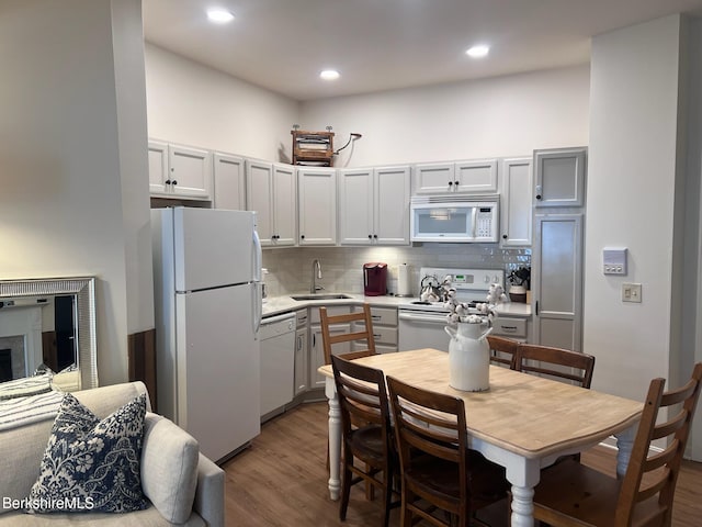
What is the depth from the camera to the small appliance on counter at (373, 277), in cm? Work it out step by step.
Opposite edges: (375, 262), (375, 296)
Physical size parallel to the image plane ~ 33.6 cm
Size in pixels = 296 - 262 = 34 px
Focal length ~ 490 px
Depth = focal length * physical size / size in pixels = 490 * 33.6 / 34 = 484.2 cm
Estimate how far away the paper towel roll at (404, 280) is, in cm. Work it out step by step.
Opposite edges: (403, 263), (404, 296)
Physical size parallel to the image plane ~ 32.9 cm
Size in pixels = sqrt((404 - 403)**2 + (296 - 263)**2) = 33 px
Depth = focal length * physical size / size in pixels = 490 * 32.9 / 33 = 488.5 cm
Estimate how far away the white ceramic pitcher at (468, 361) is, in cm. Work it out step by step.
Opposite edges: (468, 322), (468, 391)
Physical size parallel to the image plane ~ 32.6 cm
Size in pixels = 391 - 322 = 69 px
Depth = focal length * physical size / size in pixels = 490 * 32.6 / 69 = 231.5 cm
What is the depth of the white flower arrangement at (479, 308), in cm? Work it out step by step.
Opposite edges: (446, 302), (502, 302)
Physical size parallel to the image plane ~ 26.2 cm
Size in pixels = 502 - 446 = 56 px
Depth = focal length * physical size / size in pixels = 490 * 26.2 / 56 = 229.2 cm
